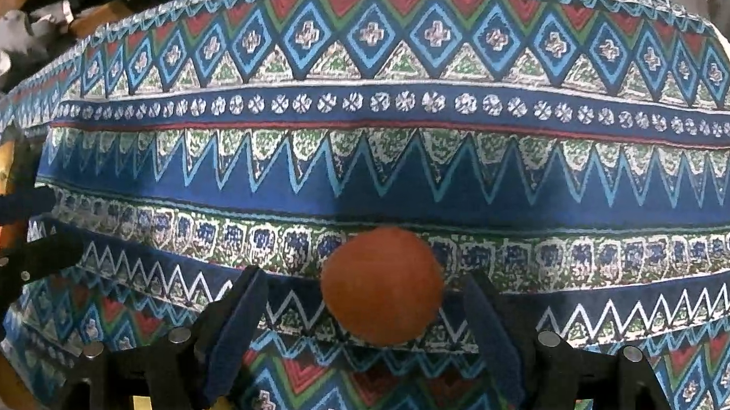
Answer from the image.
What's the actual width across the orange located at (381, 282)?
(a) 4 cm
(b) 6 cm
a
